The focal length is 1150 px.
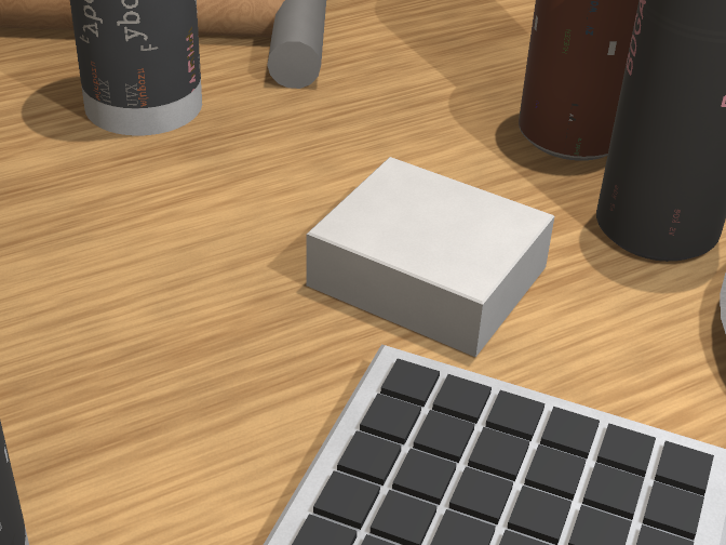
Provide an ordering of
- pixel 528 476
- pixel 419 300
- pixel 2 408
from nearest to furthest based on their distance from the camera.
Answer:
pixel 528 476, pixel 2 408, pixel 419 300

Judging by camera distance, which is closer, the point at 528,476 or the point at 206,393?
the point at 528,476

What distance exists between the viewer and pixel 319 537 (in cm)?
34.7

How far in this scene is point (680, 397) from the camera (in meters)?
0.423

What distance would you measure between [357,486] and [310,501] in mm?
15

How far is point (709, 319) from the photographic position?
45.7 centimetres

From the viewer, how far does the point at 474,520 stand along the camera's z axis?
0.354m

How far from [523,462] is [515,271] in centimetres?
8.9

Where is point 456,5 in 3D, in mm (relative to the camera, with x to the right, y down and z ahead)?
(54, -153, 663)

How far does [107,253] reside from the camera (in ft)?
1.561

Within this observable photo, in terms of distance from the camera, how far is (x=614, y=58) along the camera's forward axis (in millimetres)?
505

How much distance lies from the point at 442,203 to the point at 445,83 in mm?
148

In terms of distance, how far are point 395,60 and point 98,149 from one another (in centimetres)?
16.9

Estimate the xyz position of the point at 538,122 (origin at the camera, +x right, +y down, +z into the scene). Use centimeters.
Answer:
(8.1, -6.9, 53.6)

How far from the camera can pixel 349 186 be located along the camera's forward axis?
51.9 centimetres

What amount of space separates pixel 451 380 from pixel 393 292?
0.051 metres

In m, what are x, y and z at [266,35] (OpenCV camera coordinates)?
(-0.052, -0.127, 0.616)

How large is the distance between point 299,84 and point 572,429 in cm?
26.7

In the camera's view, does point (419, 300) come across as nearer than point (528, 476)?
No

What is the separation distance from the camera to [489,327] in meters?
0.436

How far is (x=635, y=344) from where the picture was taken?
0.444 m

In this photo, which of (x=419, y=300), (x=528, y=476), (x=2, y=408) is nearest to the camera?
(x=528, y=476)
